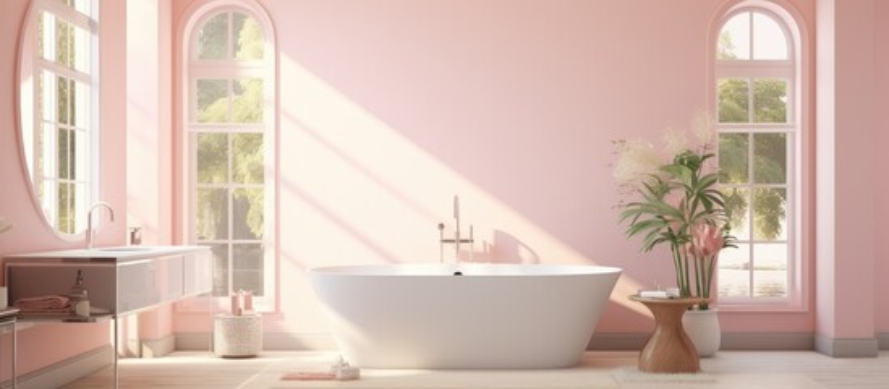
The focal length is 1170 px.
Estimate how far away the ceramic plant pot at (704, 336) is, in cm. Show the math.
Opposite edges: (702, 309), (702, 357)
Real size ≈ 32.2 cm
Size in the image = 357 - 309 = 48 px
Depth = focal length * real size / size in the image = 1170 * 32.2 / 48 = 784.9 cm
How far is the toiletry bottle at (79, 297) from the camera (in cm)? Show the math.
Opposite edges: (78, 269), (80, 318)
Real size ≈ 24.3 cm
Size in the image = sqrt((80 - 78)^2 + (318 - 269)^2) = 49 px
Depth = focal length * real size / size in the image = 1170 * 24.3 / 49 = 580.2 cm
